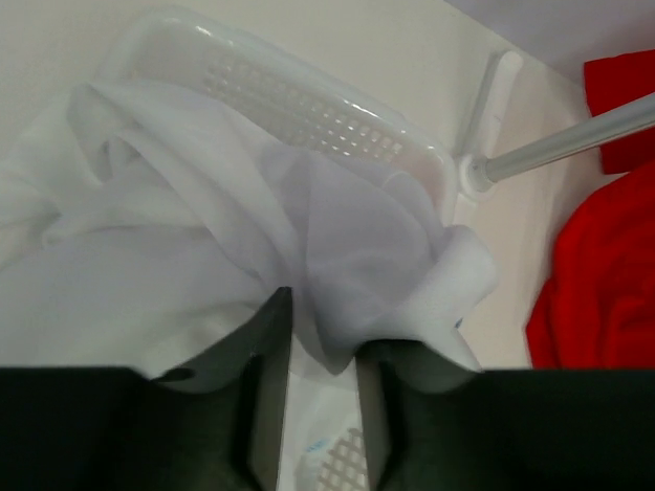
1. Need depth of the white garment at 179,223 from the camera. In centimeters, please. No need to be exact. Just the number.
18
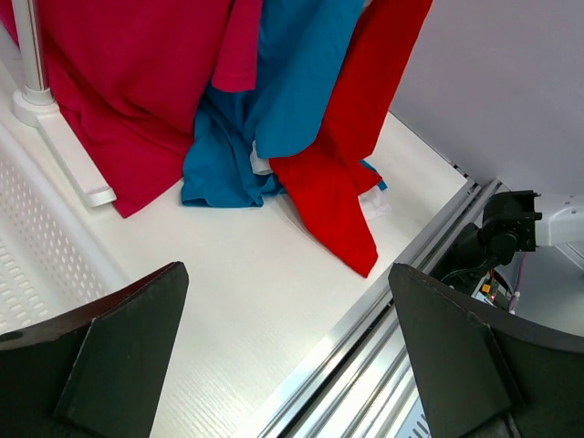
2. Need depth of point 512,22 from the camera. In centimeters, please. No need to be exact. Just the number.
66
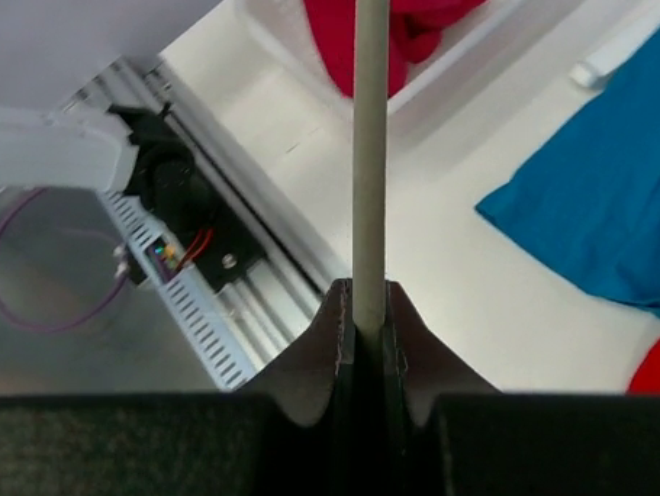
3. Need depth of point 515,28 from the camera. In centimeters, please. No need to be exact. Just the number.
60
